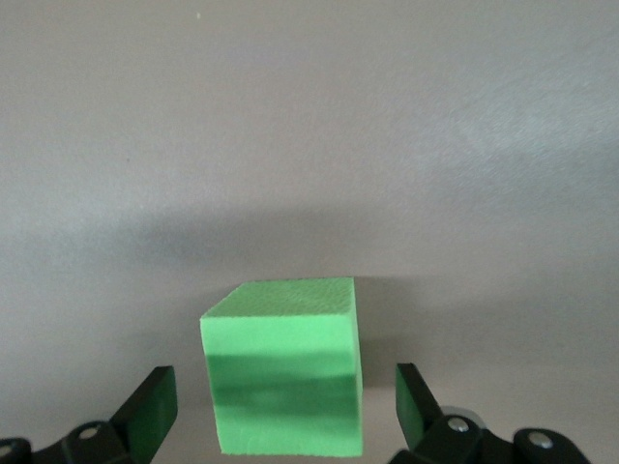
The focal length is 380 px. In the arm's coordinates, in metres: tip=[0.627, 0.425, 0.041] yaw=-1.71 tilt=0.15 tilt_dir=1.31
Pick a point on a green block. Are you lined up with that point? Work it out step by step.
Green block: pixel (284, 365)
Where the gripper would land: (287, 369)
Gap right in the picture ≈ 0.005 m
Gap up in the picture ≈ 0.014 m
Picture right, in the arm's axes = (cos(yaw), sin(yaw)) = (cos(-1.71), sin(-1.71)) = (-0.139, -0.990)
Picture up, in the arm's axes = (-sin(yaw), cos(yaw)) = (0.990, -0.139)
Move = gap right × picture right + gap up × picture up = 0.005 × (-0.139, -0.990) + 0.014 × (0.990, -0.139) = (0.013, -0.007) m
Target = tip + move = (0.627, 0.425) + (0.013, -0.007) = (0.640, 0.418) m
Distance to move = √(0.013² + (-0.007)²) = 0.015 m
Lined up (within 0.02 m)? 0.015 < 0.02, so yes
